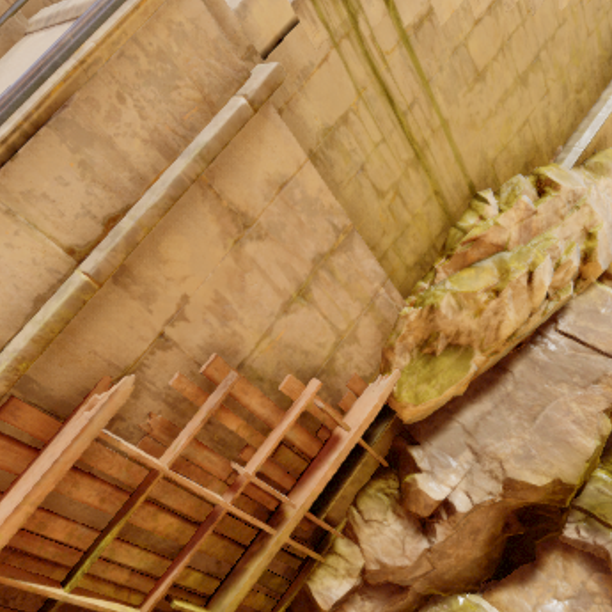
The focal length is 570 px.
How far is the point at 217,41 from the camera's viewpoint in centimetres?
349

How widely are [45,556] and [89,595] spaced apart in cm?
42

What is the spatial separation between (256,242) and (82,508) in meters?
2.02

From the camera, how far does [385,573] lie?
463 cm

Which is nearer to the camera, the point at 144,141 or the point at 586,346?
the point at 144,141

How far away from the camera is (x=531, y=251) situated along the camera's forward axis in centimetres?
506

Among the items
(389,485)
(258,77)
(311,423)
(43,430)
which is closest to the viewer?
(43,430)

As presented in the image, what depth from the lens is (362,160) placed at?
4358mm

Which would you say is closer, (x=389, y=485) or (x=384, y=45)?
(x=384, y=45)

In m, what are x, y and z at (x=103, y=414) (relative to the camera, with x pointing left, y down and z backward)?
(1.13, 0.64, -3.30)

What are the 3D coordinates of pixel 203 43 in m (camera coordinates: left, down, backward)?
(0.54, -1.41, -3.44)

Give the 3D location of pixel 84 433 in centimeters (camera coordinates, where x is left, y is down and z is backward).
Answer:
(122, 74, -326)

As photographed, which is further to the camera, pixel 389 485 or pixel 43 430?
pixel 389 485

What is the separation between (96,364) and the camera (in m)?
3.46

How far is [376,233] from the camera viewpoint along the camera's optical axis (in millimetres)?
4605

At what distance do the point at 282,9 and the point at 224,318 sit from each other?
1.90 metres

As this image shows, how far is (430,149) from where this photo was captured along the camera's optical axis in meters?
4.74

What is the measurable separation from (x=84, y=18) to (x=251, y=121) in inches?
38.6

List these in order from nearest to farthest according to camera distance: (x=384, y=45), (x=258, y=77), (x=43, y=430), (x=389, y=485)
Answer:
1. (x=43, y=430)
2. (x=258, y=77)
3. (x=384, y=45)
4. (x=389, y=485)

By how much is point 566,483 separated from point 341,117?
3371 mm

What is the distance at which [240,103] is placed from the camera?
3513 millimetres

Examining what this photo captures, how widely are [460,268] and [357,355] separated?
4.15ft

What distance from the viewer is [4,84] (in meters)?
3.94
